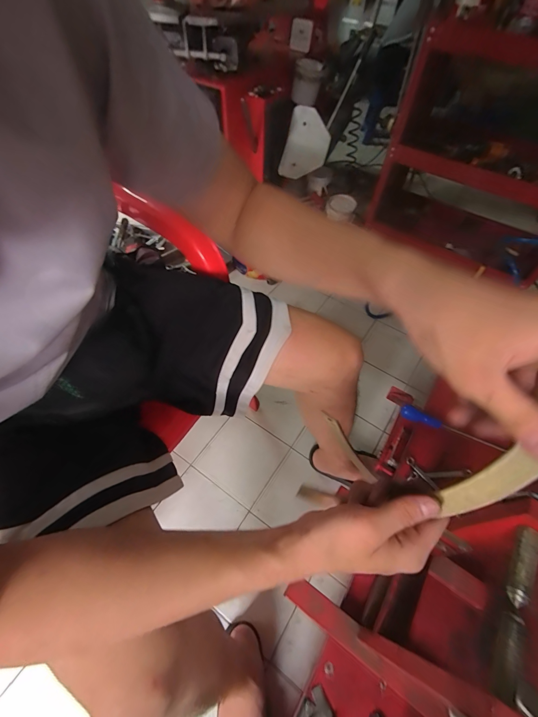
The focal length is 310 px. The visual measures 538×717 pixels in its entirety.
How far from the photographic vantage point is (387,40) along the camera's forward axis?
1.519m

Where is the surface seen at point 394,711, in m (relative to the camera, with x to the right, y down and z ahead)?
(0.191, 0.535, 0.469)

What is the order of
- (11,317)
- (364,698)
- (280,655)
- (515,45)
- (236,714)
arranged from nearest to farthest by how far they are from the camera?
(11,317) < (364,698) < (236,714) < (280,655) < (515,45)

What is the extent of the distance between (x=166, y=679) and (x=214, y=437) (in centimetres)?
62.9

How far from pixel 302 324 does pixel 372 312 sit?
2.559 ft

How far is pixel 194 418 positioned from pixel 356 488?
1.028 ft

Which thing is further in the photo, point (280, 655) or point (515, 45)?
point (515, 45)

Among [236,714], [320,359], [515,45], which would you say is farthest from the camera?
[515,45]

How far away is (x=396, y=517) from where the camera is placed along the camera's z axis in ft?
0.741

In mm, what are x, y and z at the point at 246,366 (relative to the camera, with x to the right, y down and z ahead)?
(-33, 12, 445)

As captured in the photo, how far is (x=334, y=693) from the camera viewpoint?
1.584ft

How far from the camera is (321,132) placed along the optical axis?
113.1cm

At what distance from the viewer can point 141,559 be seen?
25.2 cm

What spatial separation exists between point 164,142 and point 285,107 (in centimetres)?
131.3

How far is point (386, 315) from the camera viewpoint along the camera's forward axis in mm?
1114

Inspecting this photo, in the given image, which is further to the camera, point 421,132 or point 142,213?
point 421,132

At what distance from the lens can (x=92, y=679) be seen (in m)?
0.250

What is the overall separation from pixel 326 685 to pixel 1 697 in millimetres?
623

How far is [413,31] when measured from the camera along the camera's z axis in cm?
129.5

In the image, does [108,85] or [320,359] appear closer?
[108,85]

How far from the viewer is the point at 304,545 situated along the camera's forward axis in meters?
0.241

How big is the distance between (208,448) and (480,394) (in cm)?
79.0

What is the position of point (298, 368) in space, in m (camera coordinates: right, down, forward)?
(0.041, 0.014, 0.428)
